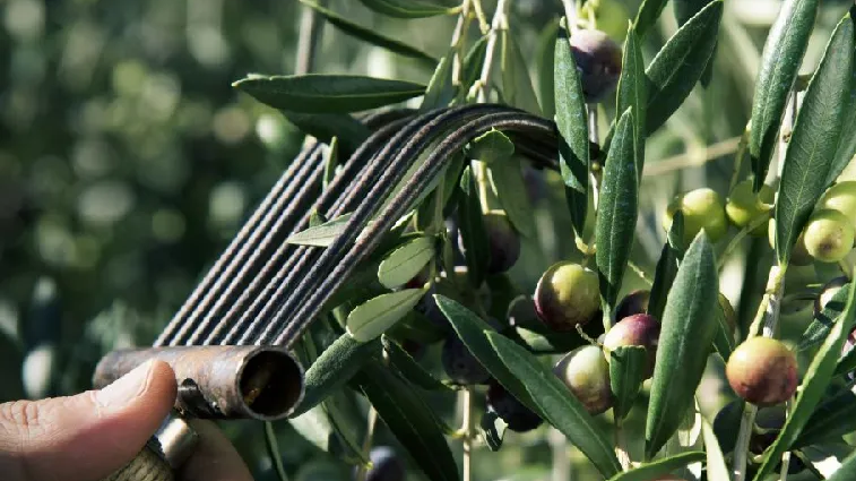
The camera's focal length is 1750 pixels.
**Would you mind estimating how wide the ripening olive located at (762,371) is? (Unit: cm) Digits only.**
1.5

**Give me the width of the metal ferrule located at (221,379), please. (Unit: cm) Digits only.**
1.6

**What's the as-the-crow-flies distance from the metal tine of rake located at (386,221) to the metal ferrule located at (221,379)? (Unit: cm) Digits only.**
5.2

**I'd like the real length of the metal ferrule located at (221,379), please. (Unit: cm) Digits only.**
4.3

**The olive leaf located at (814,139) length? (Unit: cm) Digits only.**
5.4

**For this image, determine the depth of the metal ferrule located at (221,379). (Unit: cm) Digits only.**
35.8

